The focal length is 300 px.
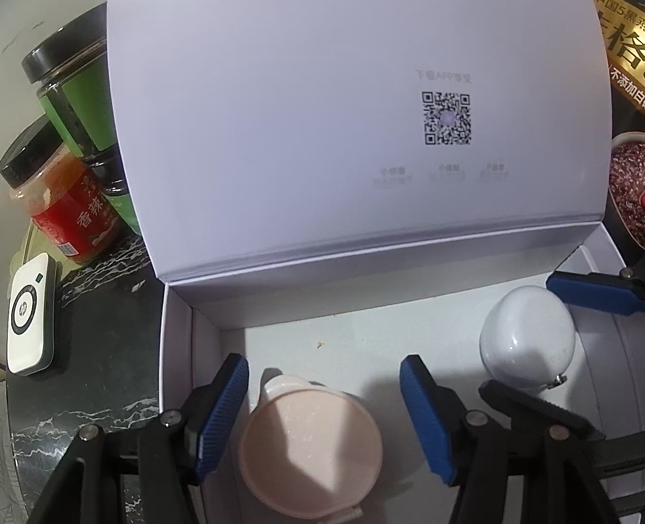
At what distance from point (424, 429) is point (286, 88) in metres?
0.114

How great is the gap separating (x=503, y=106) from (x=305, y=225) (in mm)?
87

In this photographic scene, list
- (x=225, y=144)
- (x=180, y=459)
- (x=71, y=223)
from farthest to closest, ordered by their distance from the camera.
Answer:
(x=71, y=223) → (x=225, y=144) → (x=180, y=459)

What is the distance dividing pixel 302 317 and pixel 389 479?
0.302ft

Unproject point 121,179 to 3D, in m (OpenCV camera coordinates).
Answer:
(-0.114, -0.048, 0.137)

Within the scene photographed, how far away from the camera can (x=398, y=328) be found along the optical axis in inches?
5.78

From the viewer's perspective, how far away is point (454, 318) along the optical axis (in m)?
0.147

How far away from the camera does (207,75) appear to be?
7.5 cm

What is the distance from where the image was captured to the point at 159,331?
0.511 ft

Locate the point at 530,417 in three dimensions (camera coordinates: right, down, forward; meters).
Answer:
(0.077, 0.056, 0.080)

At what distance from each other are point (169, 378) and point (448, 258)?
4.73 inches

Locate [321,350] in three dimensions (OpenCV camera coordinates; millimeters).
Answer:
(-1, 44, 143)

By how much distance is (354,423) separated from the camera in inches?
4.22

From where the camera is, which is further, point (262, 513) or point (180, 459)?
point (262, 513)

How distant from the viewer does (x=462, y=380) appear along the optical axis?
130mm

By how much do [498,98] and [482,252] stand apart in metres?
0.067

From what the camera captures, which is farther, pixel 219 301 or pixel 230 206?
pixel 219 301

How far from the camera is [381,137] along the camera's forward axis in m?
0.089

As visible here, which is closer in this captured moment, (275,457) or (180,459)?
(180,459)

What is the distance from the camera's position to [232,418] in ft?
0.292

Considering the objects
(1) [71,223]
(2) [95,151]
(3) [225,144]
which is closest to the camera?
(3) [225,144]

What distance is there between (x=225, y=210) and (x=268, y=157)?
0.074 feet

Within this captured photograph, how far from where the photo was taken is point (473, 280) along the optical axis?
145 mm
